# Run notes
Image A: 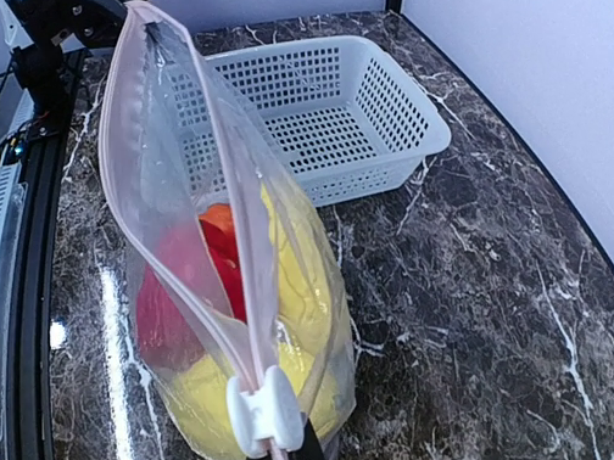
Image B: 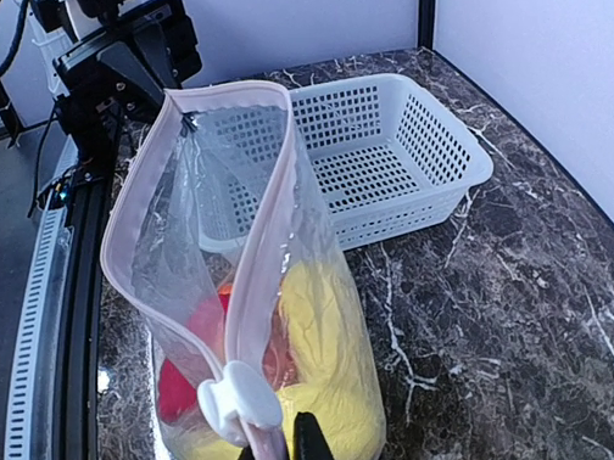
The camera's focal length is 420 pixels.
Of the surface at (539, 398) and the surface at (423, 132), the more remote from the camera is the surface at (423, 132).
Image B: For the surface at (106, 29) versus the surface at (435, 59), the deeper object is the surface at (435, 59).
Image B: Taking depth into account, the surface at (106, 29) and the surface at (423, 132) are 440 millimetres apart.
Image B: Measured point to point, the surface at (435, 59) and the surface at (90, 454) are 943 millimetres apart.
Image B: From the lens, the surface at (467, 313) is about 437 millimetres away.
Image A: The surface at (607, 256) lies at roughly 497 millimetres from the camera.
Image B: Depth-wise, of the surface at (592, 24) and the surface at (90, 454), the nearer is the surface at (90, 454).
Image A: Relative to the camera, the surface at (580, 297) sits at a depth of 444 millimetres.
